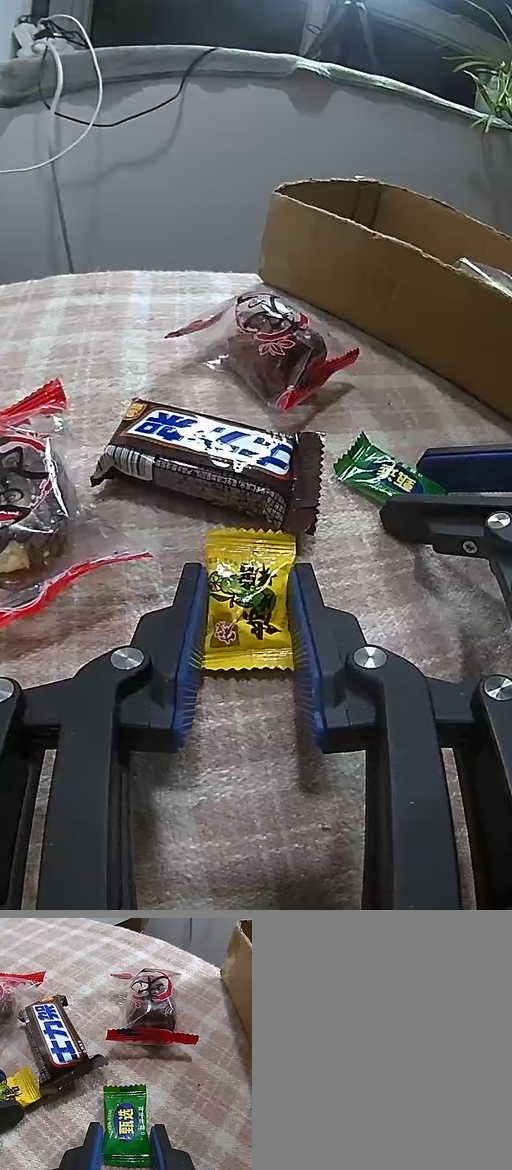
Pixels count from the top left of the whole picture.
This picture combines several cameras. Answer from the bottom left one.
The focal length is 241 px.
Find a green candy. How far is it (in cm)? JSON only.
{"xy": [127, 1125], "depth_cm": 12.3}
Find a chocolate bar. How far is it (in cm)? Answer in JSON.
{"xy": [54, 1034], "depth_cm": 13.7}
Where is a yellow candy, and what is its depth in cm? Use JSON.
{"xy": [10, 1091], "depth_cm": 13.0}
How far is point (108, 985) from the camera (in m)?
0.19
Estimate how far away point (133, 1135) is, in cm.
12.0
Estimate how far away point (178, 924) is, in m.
0.57
